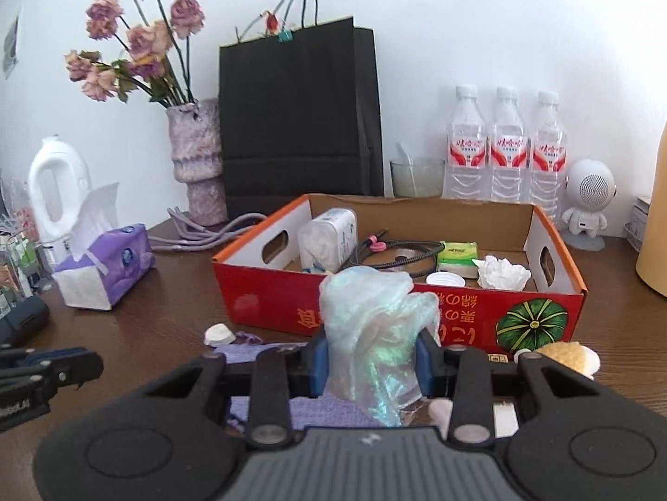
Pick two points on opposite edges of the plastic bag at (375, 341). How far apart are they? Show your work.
Actual size ≈ 5.9 cm
Edge pixels: (369, 416), (382, 272)
Size in the image = √((382 - 369)² + (416 - 272)²) = 145 px
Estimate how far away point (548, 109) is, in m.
0.434
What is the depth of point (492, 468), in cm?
4.6
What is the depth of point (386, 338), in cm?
12.5
